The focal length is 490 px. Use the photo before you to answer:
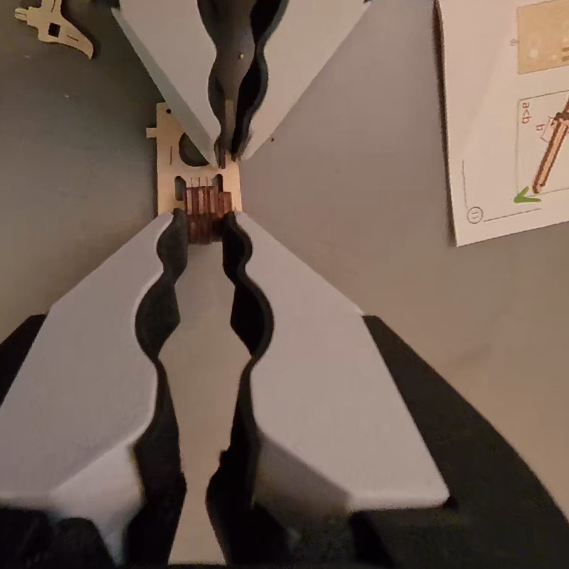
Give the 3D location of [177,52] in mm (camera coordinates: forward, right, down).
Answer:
(119, -28, -59)

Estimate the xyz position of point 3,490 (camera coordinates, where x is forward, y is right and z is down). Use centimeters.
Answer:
(5.9, -3.7, 2.7)

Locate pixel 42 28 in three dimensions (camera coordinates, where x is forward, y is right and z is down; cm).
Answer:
(14.3, -7.8, -8.3)

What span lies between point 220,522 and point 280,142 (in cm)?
15.7

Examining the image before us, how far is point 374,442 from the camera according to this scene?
2.95 inches

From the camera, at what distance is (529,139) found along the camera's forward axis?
19.8 cm

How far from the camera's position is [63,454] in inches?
2.56

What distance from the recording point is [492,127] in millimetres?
193

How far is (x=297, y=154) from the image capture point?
17.8 cm

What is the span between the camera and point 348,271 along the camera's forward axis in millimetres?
195

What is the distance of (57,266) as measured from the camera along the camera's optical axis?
16.6cm

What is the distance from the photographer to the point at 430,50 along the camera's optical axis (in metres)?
0.18

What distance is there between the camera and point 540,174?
203 millimetres
